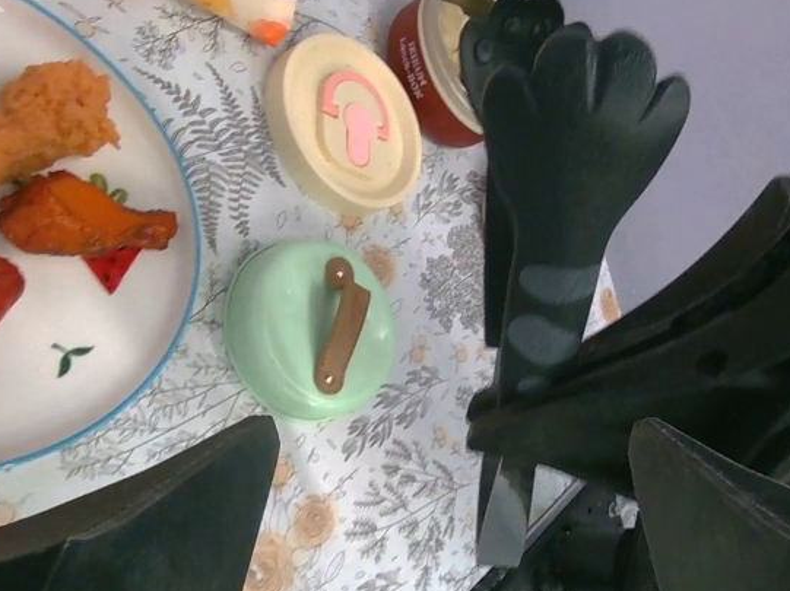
> If the gripper stays where it is, which is farther from its fingertips, the lid near 345,134 or the plate near 35,385?
the lid
> Lateral alignment with the food near 48,124: which direction should the gripper move?
left
> Measured from the food near 48,124, is the plate near 35,385 up or down in the camera frame?
down
> Does a forward translation of 10 inches leave the gripper's fingertips short of the point level with the food near 48,124?
nope
